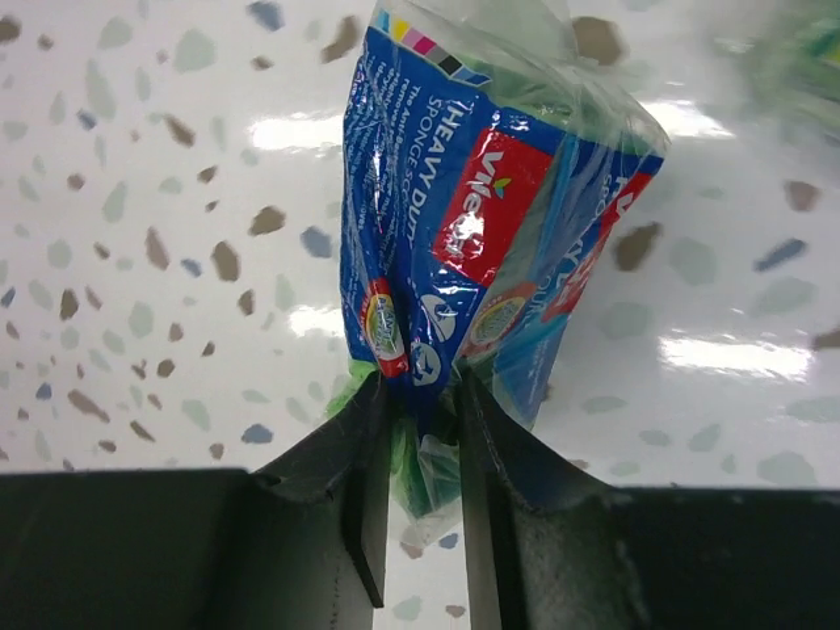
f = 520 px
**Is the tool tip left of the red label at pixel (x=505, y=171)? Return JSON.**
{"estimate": true}

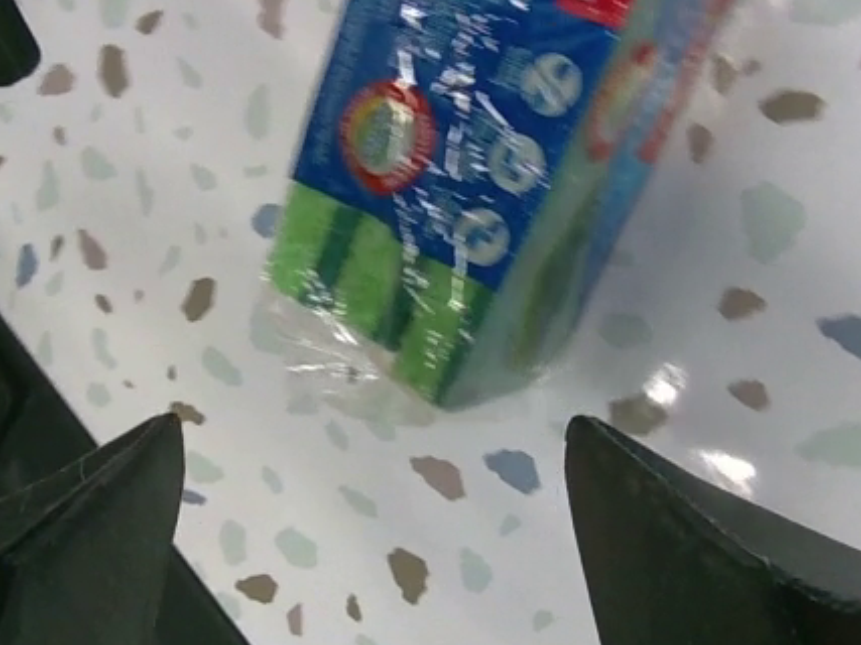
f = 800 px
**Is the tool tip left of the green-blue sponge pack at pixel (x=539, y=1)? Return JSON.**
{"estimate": true}

